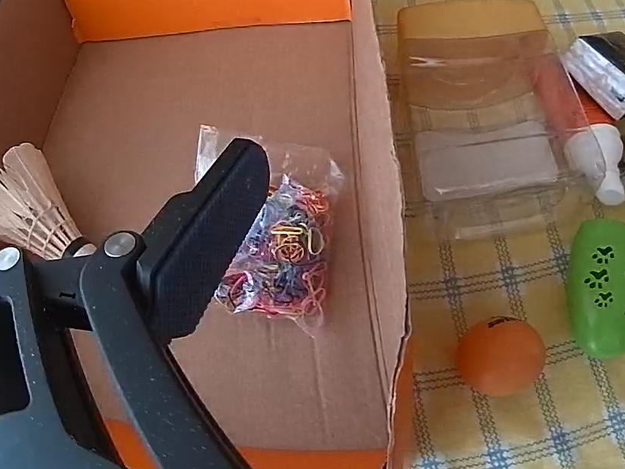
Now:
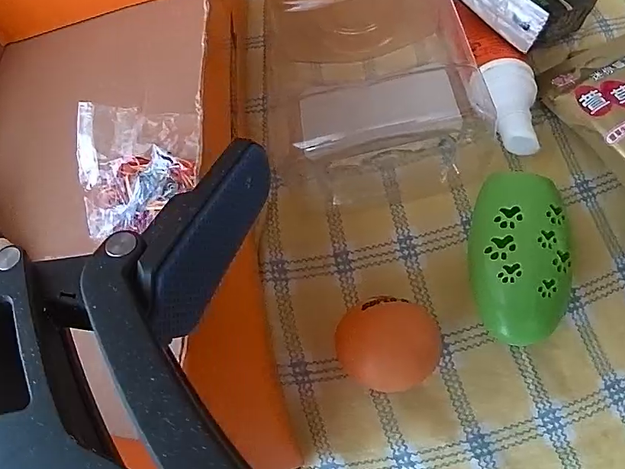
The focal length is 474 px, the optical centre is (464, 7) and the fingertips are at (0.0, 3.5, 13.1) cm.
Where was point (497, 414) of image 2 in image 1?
[576, 416]
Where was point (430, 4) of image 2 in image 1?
[531, 67]
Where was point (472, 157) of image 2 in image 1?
[569, 205]
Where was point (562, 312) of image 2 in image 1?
out of view
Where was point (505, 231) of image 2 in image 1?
[601, 265]
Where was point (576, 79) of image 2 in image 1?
out of view
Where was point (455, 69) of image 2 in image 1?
[554, 128]
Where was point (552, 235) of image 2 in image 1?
out of view
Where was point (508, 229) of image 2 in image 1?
[603, 264]
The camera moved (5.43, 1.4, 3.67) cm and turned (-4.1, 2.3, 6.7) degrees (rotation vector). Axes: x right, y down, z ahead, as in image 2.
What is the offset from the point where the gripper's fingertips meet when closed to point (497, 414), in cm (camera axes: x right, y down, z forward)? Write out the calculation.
Match in image 1: (576, 416)
Lens distortion: too large to triangulate
Depth by eye ≈ 13.4 cm
Right of the camera ≈ 1.3 cm
Down from the camera ≈ 15.9 cm
Offset = (right, down, depth) − fingertips = (1.3, 15.9, 13.4) − (0.0, 3.5, 13.1) = (1.3, 12.4, 0.3) cm
Between the fingers? no
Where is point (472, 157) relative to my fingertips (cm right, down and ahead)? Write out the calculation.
Match in image 1: (569, 205)
Lens distortion: too large to triangulate
Depth by eye ≈ 22.0 cm
Right of the camera ≈ 0.4 cm
Down from the camera ≈ 7.2 cm
Offset = (right, down, depth) − fingertips = (0.4, 7.2, 22.0) − (0.0, 3.5, 13.1) = (0.4, 3.7, 8.9) cm
Between the fingers? no
